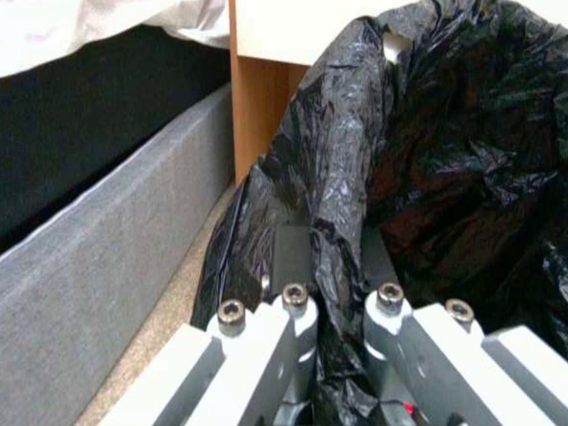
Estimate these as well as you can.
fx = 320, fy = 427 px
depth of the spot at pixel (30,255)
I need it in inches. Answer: 12.7 in
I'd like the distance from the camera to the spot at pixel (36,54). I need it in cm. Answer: 27.5 cm
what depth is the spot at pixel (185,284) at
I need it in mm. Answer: 561 mm
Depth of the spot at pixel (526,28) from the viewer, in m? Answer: 0.145 m
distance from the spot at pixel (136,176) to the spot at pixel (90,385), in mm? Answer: 213 mm
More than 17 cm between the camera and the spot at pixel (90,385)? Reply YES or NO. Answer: YES
